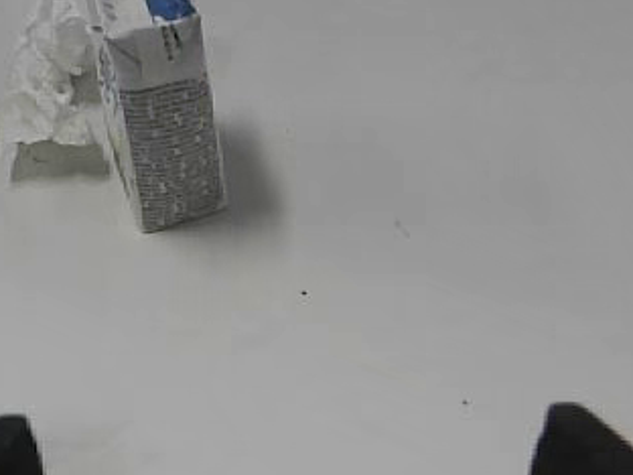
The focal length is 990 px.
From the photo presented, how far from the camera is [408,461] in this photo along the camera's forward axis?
13.82 inches

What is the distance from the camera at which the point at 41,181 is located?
1.468 feet

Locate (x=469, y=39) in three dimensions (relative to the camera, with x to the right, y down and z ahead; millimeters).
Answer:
(77, -99, 506)

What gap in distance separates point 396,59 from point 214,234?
0.140 meters

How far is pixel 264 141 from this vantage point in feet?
1.514

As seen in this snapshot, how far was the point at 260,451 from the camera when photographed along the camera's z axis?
35.6cm

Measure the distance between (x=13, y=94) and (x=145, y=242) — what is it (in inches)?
3.71

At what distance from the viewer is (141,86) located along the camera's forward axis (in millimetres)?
361

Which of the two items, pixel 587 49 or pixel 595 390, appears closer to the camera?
pixel 595 390

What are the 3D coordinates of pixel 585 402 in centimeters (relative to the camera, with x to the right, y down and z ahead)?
(9.9, 6.1, 36.6)

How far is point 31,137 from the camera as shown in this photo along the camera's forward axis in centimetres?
43.6

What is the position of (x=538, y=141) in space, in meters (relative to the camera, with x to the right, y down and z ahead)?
(0.101, -0.044, 0.457)

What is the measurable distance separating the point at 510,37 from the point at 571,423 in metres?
0.417

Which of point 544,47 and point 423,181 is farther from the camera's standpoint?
point 544,47

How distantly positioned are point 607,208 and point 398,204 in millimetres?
89

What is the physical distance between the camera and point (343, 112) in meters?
0.472

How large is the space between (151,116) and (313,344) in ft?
0.349

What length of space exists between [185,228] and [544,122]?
0.173 m

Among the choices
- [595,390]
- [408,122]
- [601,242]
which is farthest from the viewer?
[408,122]

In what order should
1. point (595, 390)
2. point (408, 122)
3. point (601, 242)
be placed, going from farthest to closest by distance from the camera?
point (408, 122)
point (601, 242)
point (595, 390)

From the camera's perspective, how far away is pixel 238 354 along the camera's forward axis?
384mm

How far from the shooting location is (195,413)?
1.202 feet
